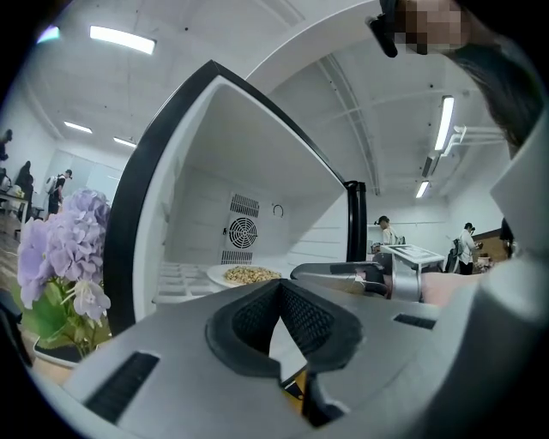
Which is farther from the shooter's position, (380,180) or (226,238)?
(380,180)

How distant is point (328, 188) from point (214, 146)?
276mm

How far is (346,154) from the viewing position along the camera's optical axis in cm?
283.8

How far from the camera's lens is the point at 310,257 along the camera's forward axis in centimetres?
35.7

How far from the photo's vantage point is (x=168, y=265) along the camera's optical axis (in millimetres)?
187

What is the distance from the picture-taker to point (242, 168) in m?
0.265

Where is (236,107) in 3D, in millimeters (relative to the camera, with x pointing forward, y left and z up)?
(127, 49, 137)

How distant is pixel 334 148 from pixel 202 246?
3394mm

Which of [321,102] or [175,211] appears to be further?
[321,102]

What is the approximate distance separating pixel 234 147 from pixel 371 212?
19.090 feet

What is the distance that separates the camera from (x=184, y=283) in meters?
0.133

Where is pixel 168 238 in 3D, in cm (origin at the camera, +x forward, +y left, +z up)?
(20.9, 21.0, -4.0)

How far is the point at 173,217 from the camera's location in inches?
8.70

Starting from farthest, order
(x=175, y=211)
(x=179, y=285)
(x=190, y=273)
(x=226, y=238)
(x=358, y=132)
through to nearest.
(x=358, y=132) → (x=226, y=238) → (x=175, y=211) → (x=190, y=273) → (x=179, y=285)

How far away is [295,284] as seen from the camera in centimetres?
9.7

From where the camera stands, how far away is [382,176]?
3.268 metres

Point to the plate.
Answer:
(220,273)

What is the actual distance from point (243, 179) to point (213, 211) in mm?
108
